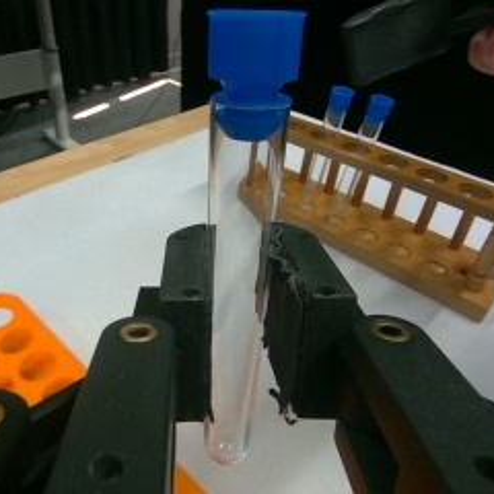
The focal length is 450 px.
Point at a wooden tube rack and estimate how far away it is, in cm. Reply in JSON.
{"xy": [460, 274], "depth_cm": 34.5}
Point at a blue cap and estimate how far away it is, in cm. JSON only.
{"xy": [254, 42], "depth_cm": 6.0}
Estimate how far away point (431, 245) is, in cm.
37.4
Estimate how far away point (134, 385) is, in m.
0.060
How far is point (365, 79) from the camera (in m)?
0.183
